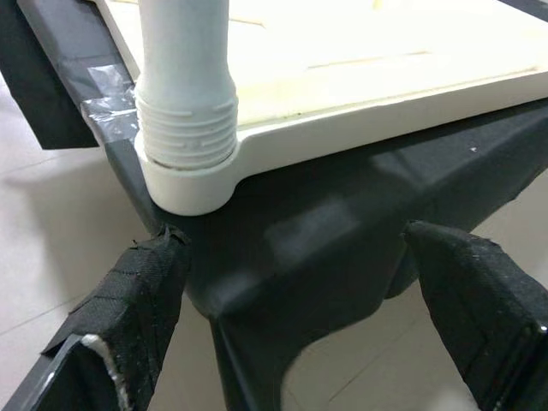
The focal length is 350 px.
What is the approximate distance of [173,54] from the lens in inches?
5.41

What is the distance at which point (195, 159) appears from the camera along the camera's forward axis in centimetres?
17.2

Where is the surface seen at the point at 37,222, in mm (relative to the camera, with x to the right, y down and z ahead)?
(-647, 51, 934)

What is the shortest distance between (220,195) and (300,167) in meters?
0.069

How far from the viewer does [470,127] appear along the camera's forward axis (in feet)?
1.056

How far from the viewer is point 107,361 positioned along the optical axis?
0.199ft

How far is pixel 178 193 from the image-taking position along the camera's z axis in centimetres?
18.4

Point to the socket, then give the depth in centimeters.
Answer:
(186, 128), 15.8 centimeters

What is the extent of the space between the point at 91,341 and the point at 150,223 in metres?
0.145

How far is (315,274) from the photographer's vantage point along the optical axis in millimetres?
204

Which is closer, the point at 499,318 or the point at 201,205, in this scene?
the point at 499,318

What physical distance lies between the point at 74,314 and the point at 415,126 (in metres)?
0.284

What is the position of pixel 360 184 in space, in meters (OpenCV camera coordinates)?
(0.057, -0.013, 0.243)

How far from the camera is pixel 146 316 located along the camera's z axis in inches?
2.85

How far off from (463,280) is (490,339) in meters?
0.013

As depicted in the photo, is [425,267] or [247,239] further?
[247,239]

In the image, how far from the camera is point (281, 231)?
0.665 feet

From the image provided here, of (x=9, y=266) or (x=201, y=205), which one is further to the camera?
(x=9, y=266)
